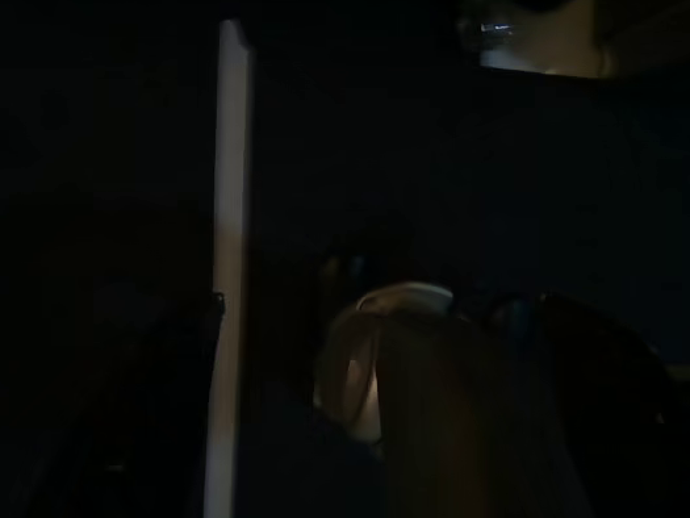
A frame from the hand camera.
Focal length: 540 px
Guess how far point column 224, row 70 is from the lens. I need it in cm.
55.7 centimeters
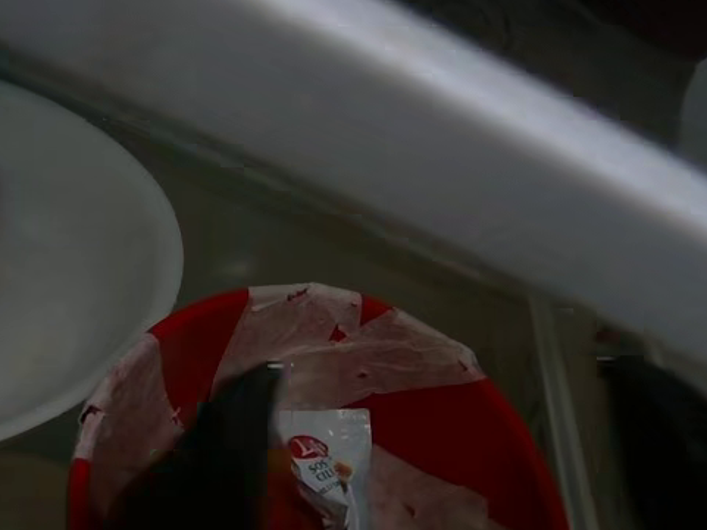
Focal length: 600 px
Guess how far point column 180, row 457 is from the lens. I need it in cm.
8.0 centimeters
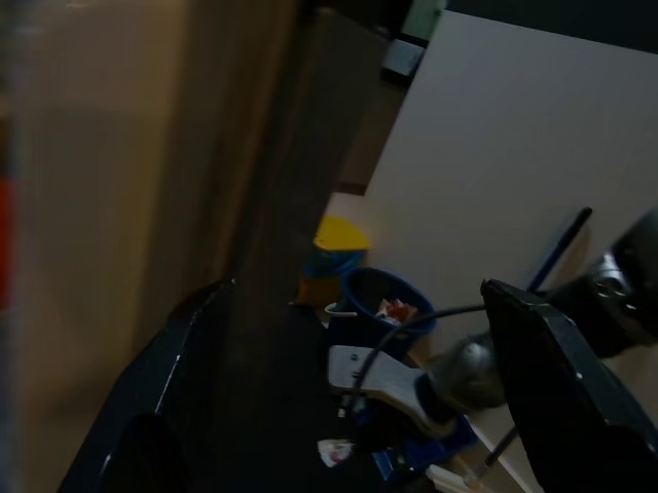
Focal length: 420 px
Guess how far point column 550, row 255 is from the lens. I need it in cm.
83.7 centimeters
